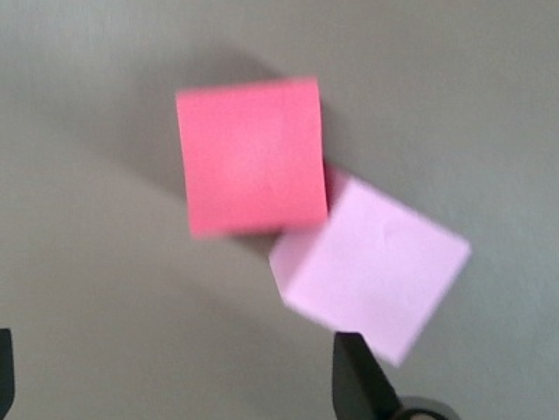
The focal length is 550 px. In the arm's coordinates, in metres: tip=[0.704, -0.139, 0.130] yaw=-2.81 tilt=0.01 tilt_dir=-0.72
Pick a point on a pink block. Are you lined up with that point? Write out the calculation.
Pink block: at (250, 136)
Going straight down, the gripper lands at: (189, 250)
Gap right in the picture ≈ 0.029 m
Gap up in the picture ≈ 0.064 m
Picture right, in the arm's axes = (cos(yaw), sin(yaw)) = (cos(-2.81), sin(-2.81)) = (-0.946, -0.326)
Picture up, in the arm's axes = (-sin(yaw), cos(yaw)) = (0.326, -0.946)
Move = gap right * picture right + gap up * picture up = 0.029 * (-0.946, -0.326) + 0.064 * (0.326, -0.946) = (-0.007, -0.070) m
Target = tip + move = (0.704, -0.139) + (-0.007, -0.070) = (0.697, -0.209) m
Length of the move = sqrt((-0.007)^2 + (-0.070)^2) = 0.070 m
Lined up (within 0.02 m)? 0.070 >= 0.02, so no
